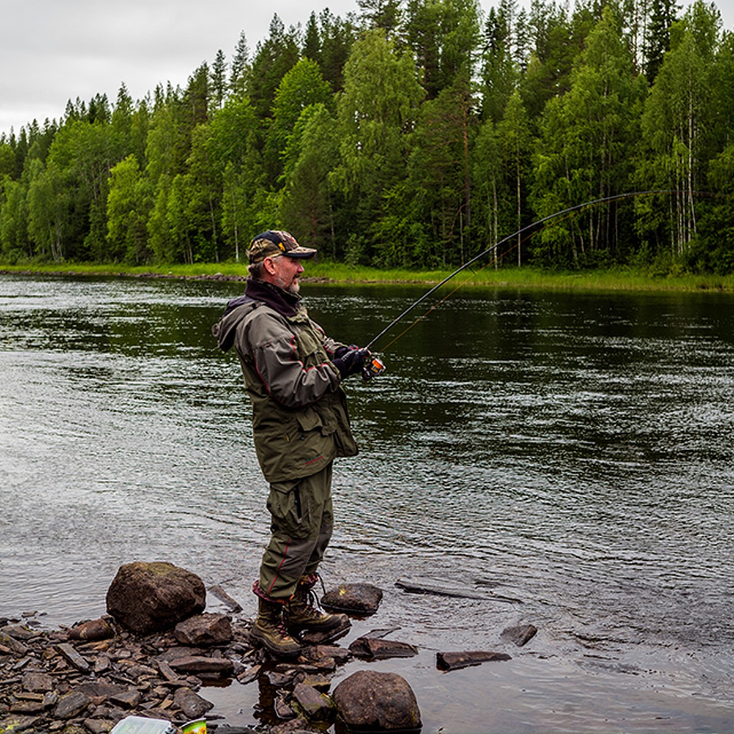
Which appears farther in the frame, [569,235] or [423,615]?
[569,235]

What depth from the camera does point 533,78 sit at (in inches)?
2484

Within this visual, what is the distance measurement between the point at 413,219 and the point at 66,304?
29.1 metres

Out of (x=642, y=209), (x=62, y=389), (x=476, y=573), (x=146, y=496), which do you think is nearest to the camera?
(x=476, y=573)

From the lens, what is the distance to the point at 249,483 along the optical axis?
805 cm

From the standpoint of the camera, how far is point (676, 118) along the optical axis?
45.6 meters

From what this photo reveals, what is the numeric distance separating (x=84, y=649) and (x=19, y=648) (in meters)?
0.32

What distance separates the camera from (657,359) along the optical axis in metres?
16.6

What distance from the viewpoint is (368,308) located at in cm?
3062

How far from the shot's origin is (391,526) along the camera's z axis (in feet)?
22.1

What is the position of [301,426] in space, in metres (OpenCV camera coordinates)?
(-0.33, 0.30, 4.53)

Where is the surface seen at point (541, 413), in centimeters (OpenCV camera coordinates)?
(228, 61, 1159)

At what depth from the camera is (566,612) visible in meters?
5.11

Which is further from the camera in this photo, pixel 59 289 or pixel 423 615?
pixel 59 289

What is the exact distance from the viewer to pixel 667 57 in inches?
1842

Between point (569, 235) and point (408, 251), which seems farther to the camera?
point (408, 251)

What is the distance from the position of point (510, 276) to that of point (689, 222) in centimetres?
996

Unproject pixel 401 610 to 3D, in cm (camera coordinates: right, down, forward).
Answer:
(20, 143, 518)

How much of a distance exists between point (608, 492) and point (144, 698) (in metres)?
4.82

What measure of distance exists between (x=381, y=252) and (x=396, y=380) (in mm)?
47294

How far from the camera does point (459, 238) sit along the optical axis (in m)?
59.5

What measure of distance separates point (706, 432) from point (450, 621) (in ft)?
20.8

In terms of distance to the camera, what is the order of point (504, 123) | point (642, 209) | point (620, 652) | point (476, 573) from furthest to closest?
1. point (504, 123)
2. point (642, 209)
3. point (476, 573)
4. point (620, 652)
